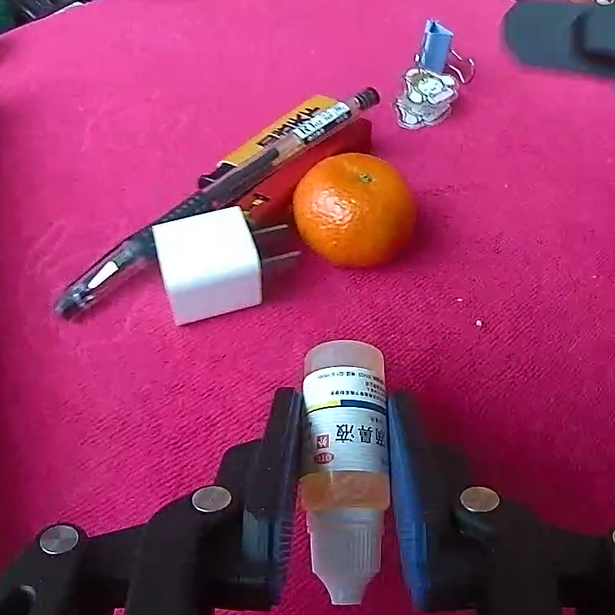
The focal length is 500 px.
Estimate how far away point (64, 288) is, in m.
0.157
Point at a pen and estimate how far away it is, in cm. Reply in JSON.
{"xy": [217, 194], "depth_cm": 17.0}
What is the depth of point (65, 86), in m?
0.236
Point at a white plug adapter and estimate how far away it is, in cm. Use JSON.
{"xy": [209, 267], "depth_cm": 14.1}
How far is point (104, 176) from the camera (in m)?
0.192
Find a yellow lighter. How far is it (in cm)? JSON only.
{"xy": [282, 133], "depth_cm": 19.5}
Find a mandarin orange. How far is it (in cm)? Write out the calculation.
Location: (356, 210)
Edges: (321, 162), (388, 262)
Size in the image = sqrt((388 - 321)^2 + (262 - 162)^2) = 120 px
True size ≈ 4.0 cm
Distance = focal length * true size / size in the image = 500 * 4.0 / 120 = 16.7 cm
